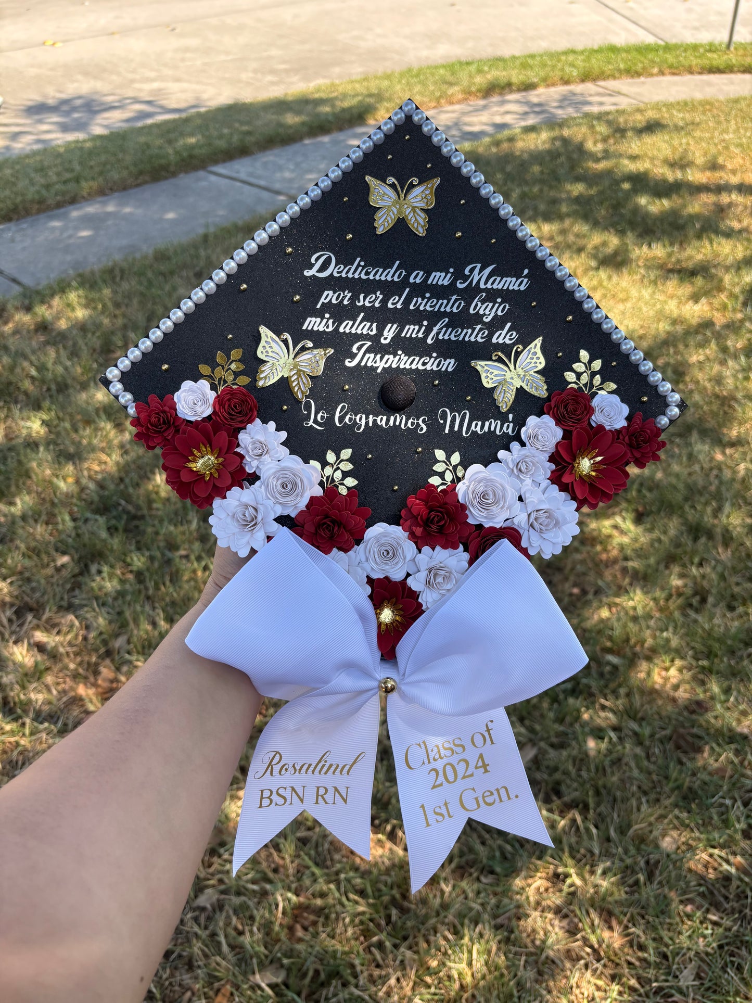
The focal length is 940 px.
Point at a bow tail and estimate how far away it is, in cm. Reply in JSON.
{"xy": [457, 782], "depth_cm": 55.2}
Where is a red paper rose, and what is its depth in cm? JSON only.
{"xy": [203, 464], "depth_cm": 54.3}
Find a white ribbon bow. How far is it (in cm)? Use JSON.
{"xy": [425, 704], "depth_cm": 53.1}
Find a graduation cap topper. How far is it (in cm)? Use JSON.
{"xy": [391, 480], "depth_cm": 56.3}
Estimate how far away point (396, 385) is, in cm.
55.2
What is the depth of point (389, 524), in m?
0.56
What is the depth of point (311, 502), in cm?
54.8
